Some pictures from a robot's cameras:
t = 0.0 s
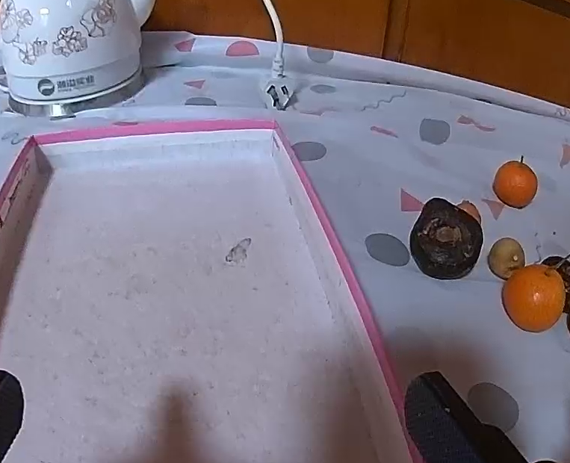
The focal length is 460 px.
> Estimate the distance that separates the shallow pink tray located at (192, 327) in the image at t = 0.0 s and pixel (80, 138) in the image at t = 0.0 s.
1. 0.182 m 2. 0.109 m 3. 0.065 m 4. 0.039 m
1.
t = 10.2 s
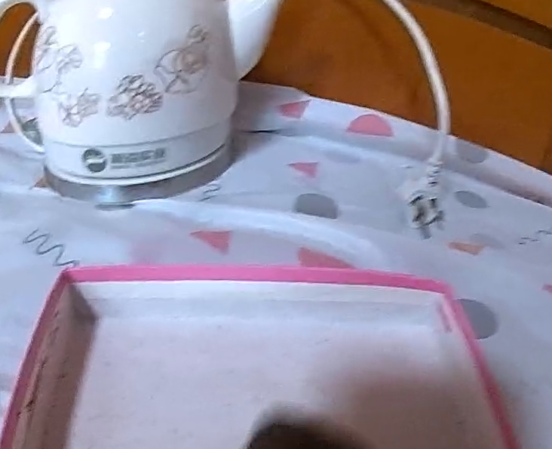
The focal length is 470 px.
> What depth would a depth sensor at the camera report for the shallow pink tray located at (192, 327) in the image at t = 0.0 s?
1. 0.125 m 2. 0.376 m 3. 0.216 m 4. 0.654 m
3.
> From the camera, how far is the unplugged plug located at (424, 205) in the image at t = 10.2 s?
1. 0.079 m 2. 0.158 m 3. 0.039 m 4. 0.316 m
4.
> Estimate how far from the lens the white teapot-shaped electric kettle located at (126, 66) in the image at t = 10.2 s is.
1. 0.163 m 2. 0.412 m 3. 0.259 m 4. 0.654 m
3.
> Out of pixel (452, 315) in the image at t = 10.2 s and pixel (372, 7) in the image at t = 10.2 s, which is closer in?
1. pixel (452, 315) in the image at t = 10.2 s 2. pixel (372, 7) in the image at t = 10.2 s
1.
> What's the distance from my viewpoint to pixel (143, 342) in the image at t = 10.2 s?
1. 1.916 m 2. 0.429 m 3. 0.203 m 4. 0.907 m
3.
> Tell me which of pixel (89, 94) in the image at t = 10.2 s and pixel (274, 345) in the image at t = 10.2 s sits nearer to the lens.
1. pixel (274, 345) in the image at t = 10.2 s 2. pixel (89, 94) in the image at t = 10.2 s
1.
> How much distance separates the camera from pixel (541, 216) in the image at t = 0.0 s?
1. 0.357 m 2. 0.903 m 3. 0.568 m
1.
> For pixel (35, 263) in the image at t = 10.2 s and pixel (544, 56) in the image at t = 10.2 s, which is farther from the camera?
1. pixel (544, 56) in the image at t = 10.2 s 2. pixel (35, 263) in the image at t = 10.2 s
1.
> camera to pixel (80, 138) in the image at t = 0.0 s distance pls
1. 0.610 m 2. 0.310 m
2.
